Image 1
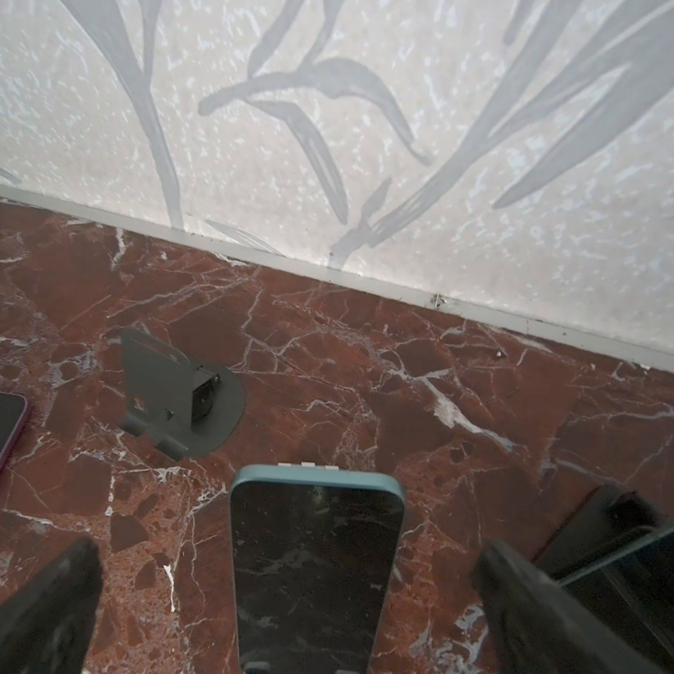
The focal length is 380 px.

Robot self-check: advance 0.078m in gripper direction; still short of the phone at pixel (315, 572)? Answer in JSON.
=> {"answer": false}
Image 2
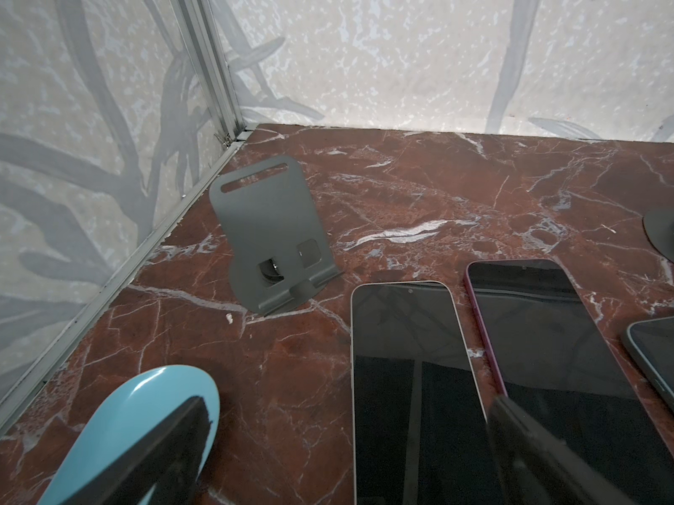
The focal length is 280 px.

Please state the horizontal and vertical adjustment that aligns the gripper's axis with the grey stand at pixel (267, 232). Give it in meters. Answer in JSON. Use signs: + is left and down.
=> {"left_m": 0.049, "down_m": -0.018}
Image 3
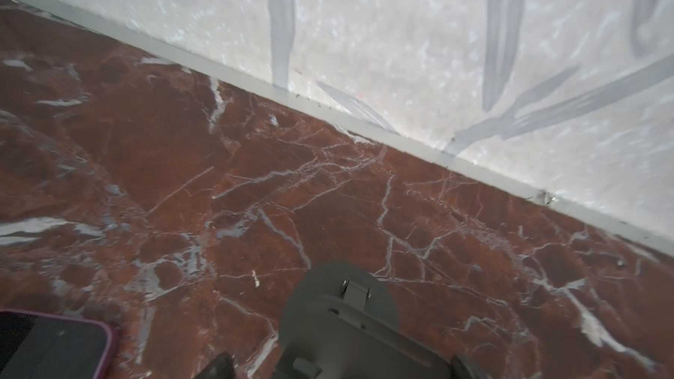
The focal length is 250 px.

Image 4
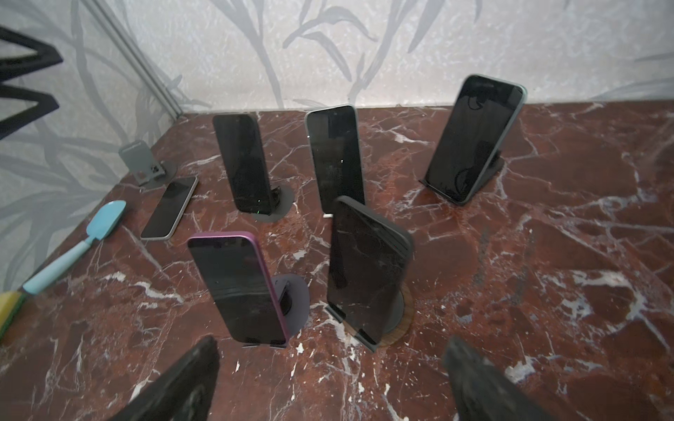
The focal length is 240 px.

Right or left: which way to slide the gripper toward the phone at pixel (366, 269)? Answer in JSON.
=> {"answer": "right"}
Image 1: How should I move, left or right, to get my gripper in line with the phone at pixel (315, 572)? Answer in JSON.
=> {"answer": "right"}
